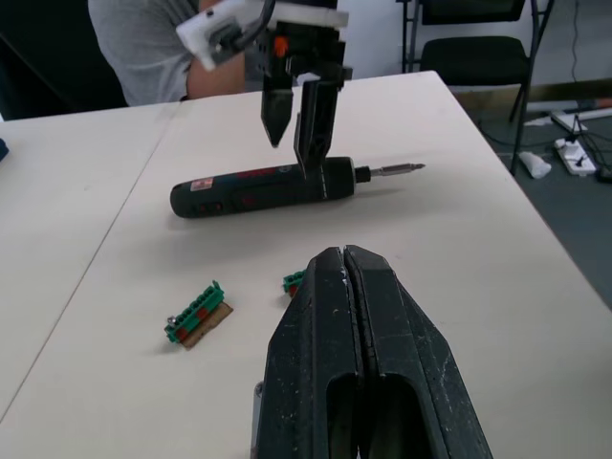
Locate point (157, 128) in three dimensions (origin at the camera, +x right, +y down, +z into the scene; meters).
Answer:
(-0.217, -0.148, 0.539)

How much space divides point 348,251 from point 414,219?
243mm

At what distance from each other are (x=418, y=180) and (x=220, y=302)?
21.3 cm

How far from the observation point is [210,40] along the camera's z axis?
0.21 m

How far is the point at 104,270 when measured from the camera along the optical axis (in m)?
0.32

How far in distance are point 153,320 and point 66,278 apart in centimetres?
10.8

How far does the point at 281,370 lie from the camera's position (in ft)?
0.20

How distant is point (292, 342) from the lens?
0.07m

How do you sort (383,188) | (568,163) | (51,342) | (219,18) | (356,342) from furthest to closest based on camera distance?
(568,163)
(383,188)
(51,342)
(219,18)
(356,342)

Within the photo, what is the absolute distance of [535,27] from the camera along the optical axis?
45.04 inches

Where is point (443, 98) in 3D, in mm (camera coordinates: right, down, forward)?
(177, -171, 480)

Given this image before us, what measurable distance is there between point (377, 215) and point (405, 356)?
0.882ft

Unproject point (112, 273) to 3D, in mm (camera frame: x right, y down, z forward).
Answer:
(-163, 36, 312)

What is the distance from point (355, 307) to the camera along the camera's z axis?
2.76 inches

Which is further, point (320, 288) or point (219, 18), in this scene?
point (219, 18)

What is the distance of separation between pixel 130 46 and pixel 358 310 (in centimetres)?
78.8

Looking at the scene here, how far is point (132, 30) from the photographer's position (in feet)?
2.19

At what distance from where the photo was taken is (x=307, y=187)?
1.068 feet

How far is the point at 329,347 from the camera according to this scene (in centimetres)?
6.1

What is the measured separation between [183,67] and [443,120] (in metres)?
0.51

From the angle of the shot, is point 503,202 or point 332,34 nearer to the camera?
point 332,34

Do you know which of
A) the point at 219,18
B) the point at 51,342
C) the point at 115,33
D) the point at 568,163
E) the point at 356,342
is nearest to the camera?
the point at 356,342
